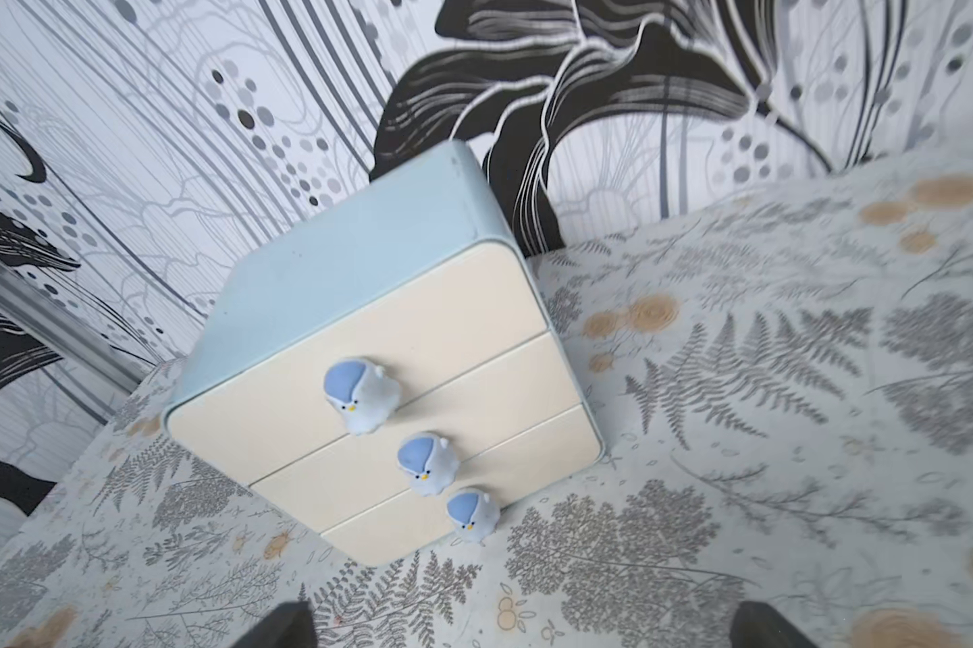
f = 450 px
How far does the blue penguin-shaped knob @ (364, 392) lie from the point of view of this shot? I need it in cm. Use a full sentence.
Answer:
The camera sees the blue penguin-shaped knob @ (364, 392) at a depth of 18.3 cm.
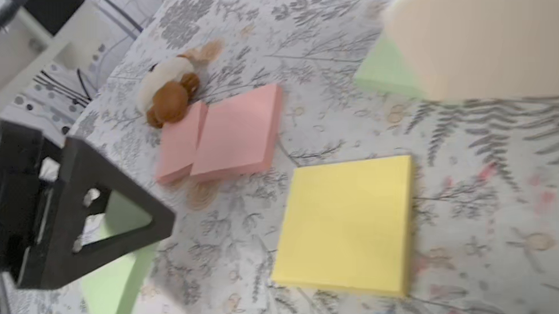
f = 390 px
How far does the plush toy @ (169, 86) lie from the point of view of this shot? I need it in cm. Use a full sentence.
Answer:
The camera sees the plush toy @ (169, 86) at a depth of 40.3 cm.
